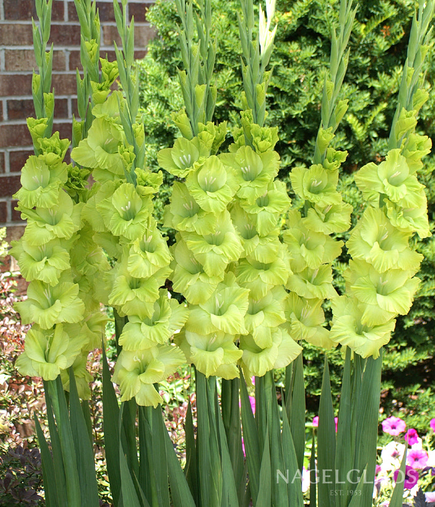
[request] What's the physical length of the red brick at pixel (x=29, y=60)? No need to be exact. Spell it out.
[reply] nineteen centimetres
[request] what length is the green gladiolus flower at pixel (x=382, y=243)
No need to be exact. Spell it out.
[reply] eleven centimetres
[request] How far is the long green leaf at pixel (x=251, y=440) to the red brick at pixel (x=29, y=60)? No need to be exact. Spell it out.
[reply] one hundred seventy-eight centimetres
